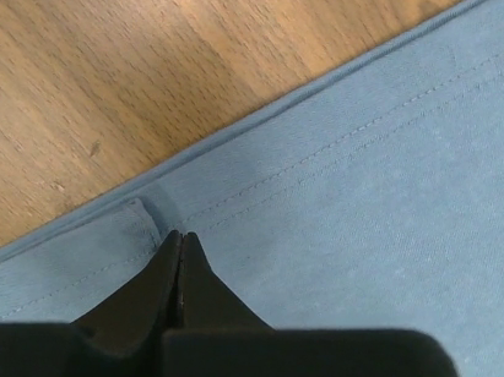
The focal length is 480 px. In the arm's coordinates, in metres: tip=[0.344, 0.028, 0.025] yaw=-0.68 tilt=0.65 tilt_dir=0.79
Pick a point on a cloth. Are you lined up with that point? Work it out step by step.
Cloth: at (410, 191)
Going straight down, the gripper lands at: (180, 233)
Error right in the image ≈ 0.077 m
Error up in the image ≈ 0.012 m
Image right, in the arm's axes = (cos(yaw), sin(yaw)) = (cos(-0.68), sin(-0.68)) = (0.778, -0.629)
Image up, in the arm's axes = (-sin(yaw), cos(yaw)) = (0.629, 0.778)
Move = error right · image right + error up · image up = 0.077 · (0.778, -0.629) + 0.012 · (0.629, 0.778) = (0.067, -0.039) m
New position = tip + move = (0.344, 0.028) + (0.067, -0.039) = (0.411, -0.011) m
Length of the move = √(0.067² + (-0.039)²) = 0.078 m
Lined up (within 0.02 m)? 0.078 ≥ 0.02, so no
